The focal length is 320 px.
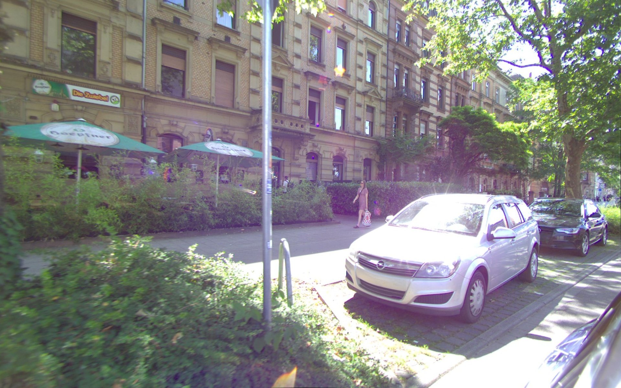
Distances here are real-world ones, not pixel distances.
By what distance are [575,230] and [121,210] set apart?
11321 mm

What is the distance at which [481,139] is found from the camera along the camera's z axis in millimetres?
19601

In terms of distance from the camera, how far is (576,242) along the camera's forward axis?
800 cm

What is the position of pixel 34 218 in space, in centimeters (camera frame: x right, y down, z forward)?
(-548, 54, 646)

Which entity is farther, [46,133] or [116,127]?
[116,127]

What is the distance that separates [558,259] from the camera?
25.2 ft

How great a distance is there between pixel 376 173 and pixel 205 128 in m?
13.4

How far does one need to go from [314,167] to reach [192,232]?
1239cm

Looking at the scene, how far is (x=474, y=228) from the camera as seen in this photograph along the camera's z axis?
14.9ft

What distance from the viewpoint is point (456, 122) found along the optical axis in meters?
20.4

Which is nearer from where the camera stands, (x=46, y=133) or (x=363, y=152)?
(x=46, y=133)

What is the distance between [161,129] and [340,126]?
1227 centimetres

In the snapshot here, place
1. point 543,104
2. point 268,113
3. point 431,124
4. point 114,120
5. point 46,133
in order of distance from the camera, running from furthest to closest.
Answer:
point 431,124 → point 543,104 → point 114,120 → point 46,133 → point 268,113

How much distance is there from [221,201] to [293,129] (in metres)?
8.80

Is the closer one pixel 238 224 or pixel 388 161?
pixel 238 224

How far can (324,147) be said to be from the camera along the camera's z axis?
20.3 metres

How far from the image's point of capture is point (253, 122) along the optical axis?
1663cm

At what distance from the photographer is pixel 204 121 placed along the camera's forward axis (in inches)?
601

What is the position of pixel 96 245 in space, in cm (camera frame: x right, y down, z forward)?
(-466, 117, 712)

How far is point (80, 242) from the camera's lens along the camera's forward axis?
7.16m

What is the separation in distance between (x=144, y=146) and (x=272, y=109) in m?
13.1

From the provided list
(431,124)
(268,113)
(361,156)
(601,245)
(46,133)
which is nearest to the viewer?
(268,113)

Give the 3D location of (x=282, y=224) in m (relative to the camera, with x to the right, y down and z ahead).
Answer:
(-0.80, 1.12, 10.99)
